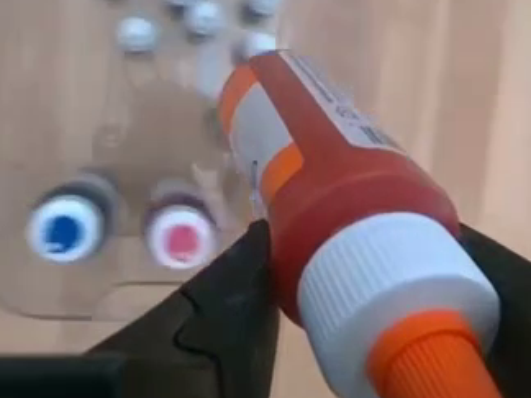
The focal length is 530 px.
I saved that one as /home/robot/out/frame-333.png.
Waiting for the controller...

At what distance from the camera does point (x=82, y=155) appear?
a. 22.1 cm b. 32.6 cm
b
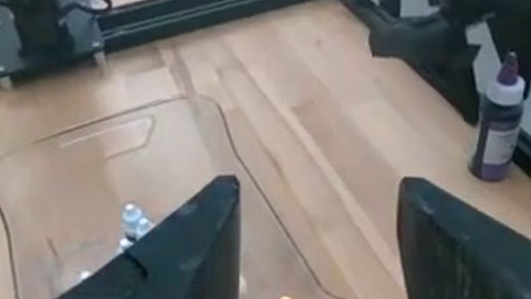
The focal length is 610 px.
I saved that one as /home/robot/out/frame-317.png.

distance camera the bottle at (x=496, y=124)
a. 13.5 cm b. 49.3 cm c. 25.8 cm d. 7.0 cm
b
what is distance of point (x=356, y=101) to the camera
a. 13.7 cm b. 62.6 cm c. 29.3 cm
b
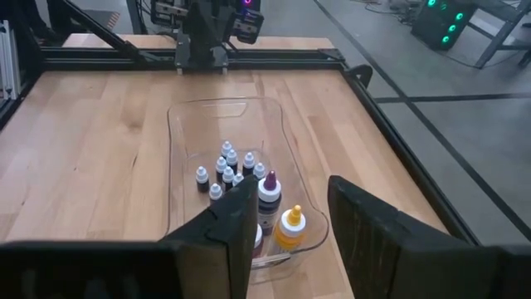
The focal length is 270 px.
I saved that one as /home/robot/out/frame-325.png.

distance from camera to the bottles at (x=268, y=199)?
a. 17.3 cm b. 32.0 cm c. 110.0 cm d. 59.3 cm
b
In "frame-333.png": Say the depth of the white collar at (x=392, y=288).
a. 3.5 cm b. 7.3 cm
b
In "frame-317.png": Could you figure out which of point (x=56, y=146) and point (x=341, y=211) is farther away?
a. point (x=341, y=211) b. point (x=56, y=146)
b
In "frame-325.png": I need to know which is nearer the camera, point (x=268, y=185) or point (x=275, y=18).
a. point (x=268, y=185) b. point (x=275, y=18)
a
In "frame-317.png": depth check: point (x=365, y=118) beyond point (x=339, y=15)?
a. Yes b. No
b
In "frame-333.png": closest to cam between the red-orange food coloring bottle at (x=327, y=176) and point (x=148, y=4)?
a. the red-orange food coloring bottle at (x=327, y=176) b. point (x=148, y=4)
a
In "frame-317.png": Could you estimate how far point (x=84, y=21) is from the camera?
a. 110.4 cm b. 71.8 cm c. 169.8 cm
b
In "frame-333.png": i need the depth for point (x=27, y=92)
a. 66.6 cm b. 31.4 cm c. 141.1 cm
b
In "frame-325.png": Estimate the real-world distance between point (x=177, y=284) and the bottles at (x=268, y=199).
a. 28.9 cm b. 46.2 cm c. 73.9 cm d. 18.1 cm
a
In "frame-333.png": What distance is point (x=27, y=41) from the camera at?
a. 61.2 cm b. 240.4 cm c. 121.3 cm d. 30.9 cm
d
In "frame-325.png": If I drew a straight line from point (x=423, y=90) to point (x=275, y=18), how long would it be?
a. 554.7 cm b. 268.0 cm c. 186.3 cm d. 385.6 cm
c
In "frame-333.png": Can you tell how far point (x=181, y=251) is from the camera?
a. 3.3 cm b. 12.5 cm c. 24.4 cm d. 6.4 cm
c
